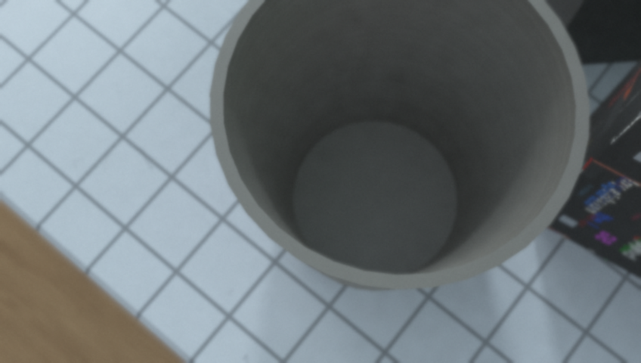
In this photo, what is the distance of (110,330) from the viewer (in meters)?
1.085

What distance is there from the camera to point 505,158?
0.697 ft

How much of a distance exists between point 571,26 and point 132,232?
0.151 metres

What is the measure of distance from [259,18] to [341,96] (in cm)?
6.3

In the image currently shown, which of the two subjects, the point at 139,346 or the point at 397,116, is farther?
the point at 139,346

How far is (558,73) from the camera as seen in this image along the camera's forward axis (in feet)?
0.591

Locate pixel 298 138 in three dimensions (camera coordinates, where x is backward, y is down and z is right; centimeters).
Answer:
(-24.2, -1.3, -0.7)

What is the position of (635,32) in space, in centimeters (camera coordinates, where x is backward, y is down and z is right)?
(-24.7, -4.7, 9.8)

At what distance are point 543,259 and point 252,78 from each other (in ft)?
0.380

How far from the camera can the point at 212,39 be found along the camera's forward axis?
273mm

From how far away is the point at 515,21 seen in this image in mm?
188

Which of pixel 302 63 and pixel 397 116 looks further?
pixel 397 116

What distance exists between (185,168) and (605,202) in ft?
0.426

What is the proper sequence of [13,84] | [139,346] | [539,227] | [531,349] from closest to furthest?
[539,227]
[531,349]
[13,84]
[139,346]

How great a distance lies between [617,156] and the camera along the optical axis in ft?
0.612

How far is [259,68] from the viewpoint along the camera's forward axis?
0.639 ft

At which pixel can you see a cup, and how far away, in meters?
(400, 132), 0.259 meters

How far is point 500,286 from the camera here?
0.249 metres
